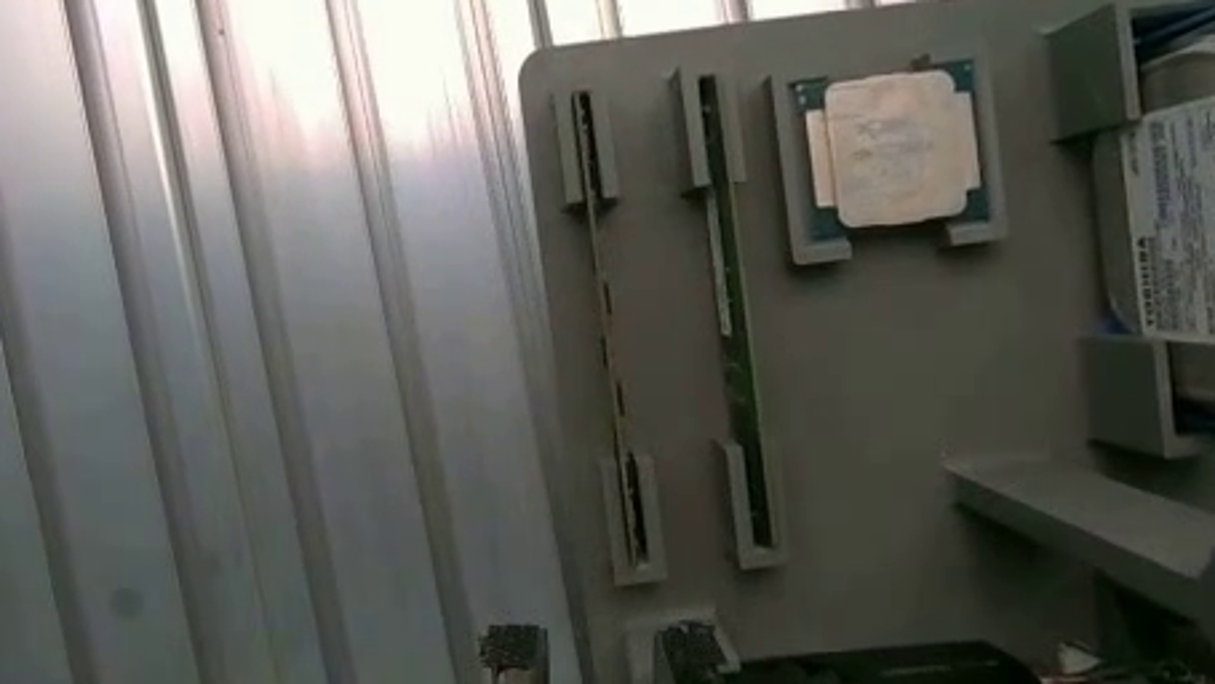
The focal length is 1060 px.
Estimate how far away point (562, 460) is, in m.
0.328
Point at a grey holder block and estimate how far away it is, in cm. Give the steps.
Position in the image: (1128, 388)
Edge pixels: (1136, 336), (1150, 456)
Size in pixels = sqrt((1150 - 1136)^2 + (456 - 336)^2) = 121 px
Real size: about 3.4 cm
Distance from the camera = focal length * real size / size in pixels = 1060 * 3.4 / 121 = 29.8 cm
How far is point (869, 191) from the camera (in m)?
0.306
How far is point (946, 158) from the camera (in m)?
0.306
